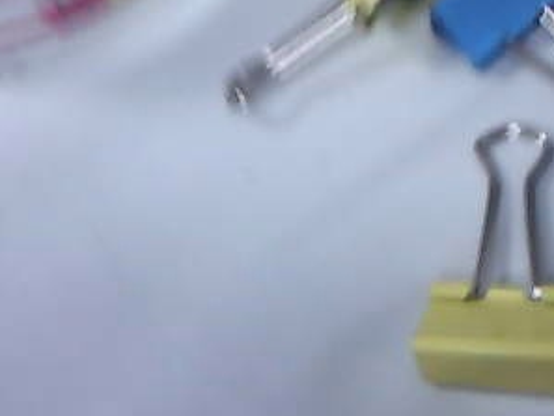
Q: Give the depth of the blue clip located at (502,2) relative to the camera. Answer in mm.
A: 162 millimetres
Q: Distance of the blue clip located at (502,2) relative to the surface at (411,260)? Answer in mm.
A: 55 millimetres
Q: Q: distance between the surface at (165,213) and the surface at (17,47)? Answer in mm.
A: 58 millimetres
